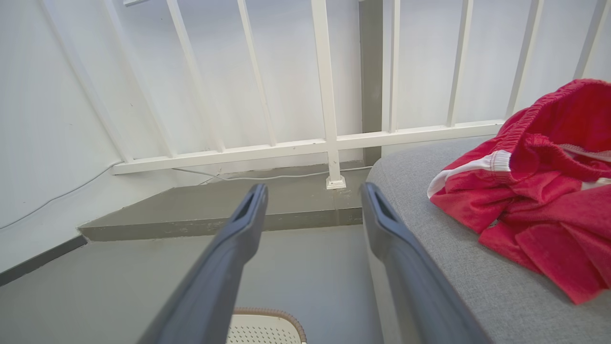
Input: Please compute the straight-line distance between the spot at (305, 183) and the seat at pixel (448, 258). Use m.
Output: 0.682 m
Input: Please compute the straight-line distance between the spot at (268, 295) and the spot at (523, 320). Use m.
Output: 0.546 m
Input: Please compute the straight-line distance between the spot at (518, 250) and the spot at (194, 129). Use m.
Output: 1.121 m
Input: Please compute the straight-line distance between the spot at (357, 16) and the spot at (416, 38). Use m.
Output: 0.222 m
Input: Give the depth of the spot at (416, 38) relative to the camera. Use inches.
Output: 32.3 in
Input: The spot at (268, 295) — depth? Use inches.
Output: 24.1 in
